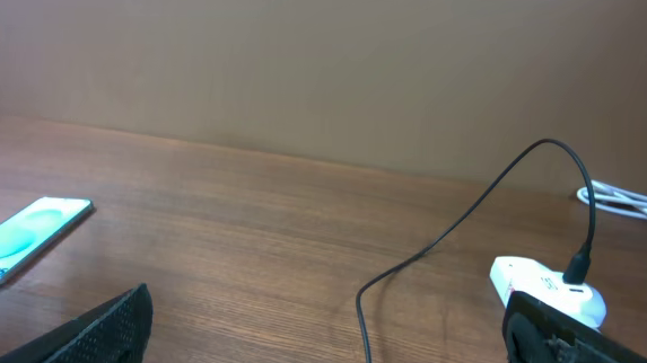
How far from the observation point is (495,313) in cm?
34.6

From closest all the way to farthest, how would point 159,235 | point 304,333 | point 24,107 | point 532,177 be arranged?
point 304,333 → point 159,235 → point 532,177 → point 24,107

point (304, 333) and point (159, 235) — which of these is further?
point (159, 235)

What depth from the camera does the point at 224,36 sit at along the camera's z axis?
22.94 inches

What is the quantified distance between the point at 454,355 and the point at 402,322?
0.162 feet

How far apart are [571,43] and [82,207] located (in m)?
0.67

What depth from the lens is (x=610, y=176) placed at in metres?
0.56

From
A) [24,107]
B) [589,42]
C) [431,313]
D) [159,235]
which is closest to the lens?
[431,313]

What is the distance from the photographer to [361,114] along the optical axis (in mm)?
595

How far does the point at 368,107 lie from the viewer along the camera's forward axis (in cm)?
58.8

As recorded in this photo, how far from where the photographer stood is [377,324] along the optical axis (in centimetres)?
32.6

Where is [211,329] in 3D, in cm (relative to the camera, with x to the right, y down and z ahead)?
(-9.4, 12.4, 31.0)

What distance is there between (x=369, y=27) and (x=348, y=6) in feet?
0.14

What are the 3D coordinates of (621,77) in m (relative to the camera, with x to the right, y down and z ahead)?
(0.416, -0.146, 0.497)

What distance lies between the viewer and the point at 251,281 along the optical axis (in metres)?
0.36

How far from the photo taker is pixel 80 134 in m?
0.67

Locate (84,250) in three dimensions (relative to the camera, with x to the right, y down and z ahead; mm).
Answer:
(-251, 73, 386)

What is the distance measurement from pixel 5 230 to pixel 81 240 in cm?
8.2

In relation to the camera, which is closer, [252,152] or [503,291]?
[503,291]

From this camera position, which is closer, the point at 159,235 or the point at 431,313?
the point at 431,313

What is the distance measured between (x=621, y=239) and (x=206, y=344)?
1.724 ft

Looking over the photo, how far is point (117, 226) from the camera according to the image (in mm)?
428

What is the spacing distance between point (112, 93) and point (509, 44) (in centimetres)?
67.2
